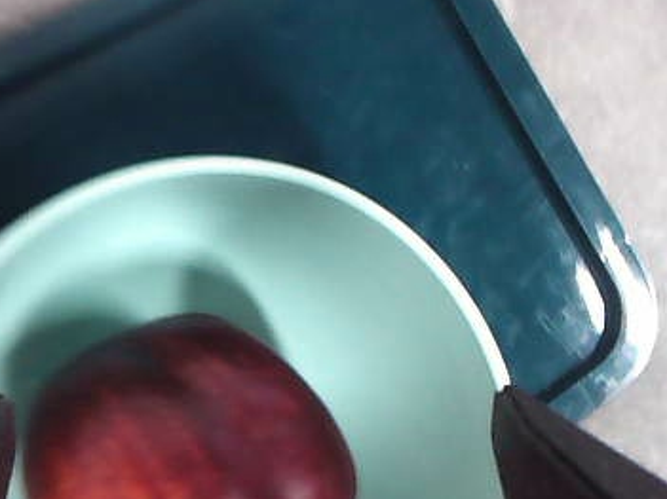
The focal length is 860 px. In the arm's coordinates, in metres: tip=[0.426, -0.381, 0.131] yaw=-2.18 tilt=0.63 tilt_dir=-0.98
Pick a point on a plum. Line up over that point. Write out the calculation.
Plum: at (189, 482)
Where the gripper would land: (204, 412)
Gap right in the picture ≈ -0.004 m
Gap up in the picture ≈ -0.012 m
Picture right, in the arm's axes = (cos(yaw), sin(yaw)) = (cos(-2.18), sin(-2.18)) = (-0.572, -0.820)
Picture up, in the arm's axes = (-sin(yaw), cos(yaw)) = (0.820, -0.572)
Move = gap right * picture right + gap up * picture up = -0.004 * (-0.572, -0.820) + (-0.012) * (0.820, -0.572) = (-0.008, 0.010) m
Goal = tip + move = (0.426, -0.381) + (-0.008, 0.010) = (0.418, -0.371) m
Length of the move = sqrt((-0.008)^2 + 0.010^2) = 0.013 m
Already lined up (within 0.02 m)? 0.013 < 0.02, so yes
